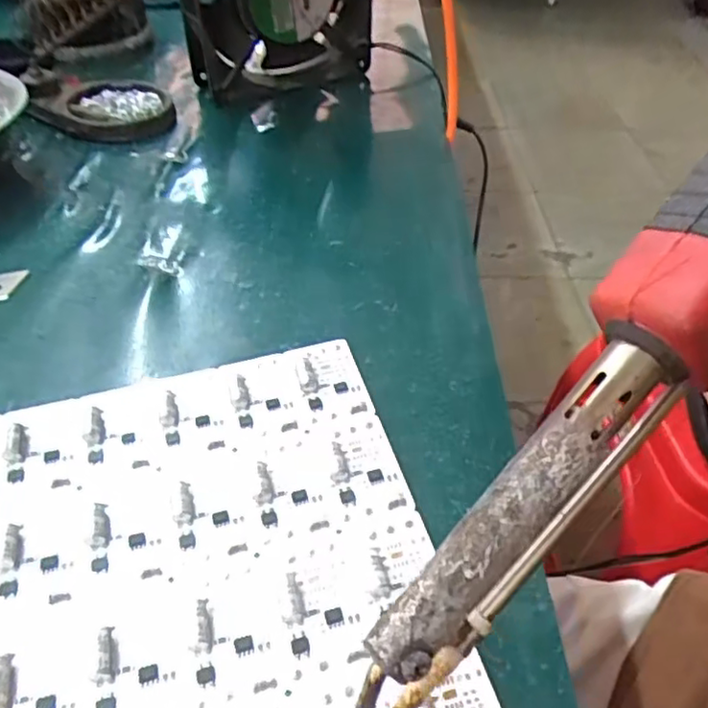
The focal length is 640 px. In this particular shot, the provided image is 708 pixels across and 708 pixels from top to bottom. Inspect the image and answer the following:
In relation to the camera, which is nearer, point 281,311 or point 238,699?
point 238,699

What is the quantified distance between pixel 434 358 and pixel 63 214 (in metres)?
0.21

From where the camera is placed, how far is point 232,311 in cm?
28.0

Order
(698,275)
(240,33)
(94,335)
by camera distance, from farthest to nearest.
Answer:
(240,33) → (94,335) → (698,275)

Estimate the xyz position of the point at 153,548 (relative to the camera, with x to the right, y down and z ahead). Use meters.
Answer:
(-0.061, 0.059, 0.196)

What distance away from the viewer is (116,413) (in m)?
0.23

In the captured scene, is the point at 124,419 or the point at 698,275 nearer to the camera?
the point at 698,275

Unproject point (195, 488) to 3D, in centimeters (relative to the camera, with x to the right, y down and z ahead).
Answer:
(-5.2, 4.4, 21.0)

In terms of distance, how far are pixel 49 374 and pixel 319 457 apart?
116 mm

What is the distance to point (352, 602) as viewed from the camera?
7.23 inches

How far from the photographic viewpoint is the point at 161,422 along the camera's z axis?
0.23 m

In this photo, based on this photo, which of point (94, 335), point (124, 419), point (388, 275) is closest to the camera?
point (124, 419)

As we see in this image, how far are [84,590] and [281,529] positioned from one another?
0.06 metres

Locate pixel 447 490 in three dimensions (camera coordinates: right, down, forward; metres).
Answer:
(0.031, 0.046, 0.214)

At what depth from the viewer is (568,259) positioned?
1506mm

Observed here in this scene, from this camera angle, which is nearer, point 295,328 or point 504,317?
point 295,328

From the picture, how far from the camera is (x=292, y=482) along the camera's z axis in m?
0.21

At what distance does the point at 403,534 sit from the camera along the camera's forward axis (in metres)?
0.20

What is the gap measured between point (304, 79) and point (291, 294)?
0.24 meters

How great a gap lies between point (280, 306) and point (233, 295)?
23 millimetres

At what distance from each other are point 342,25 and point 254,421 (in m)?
0.35

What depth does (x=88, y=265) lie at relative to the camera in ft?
0.99

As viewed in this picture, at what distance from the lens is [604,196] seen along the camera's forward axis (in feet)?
5.45
